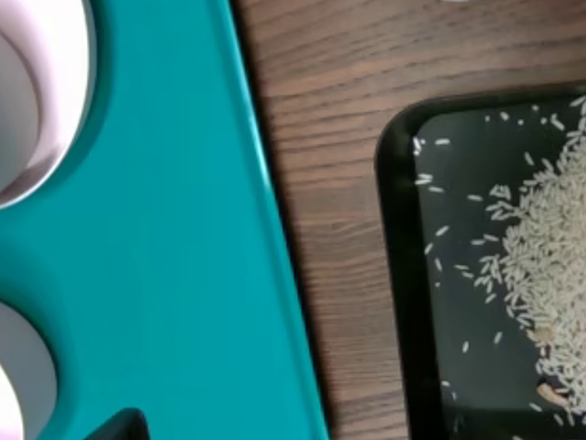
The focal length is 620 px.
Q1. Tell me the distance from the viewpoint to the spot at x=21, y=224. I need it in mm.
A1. 365

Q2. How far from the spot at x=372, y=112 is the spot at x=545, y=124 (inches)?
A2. 3.0

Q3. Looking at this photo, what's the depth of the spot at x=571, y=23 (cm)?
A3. 25.1

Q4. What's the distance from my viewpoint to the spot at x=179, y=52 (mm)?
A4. 306

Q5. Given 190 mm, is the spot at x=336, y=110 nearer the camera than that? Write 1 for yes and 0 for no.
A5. 0

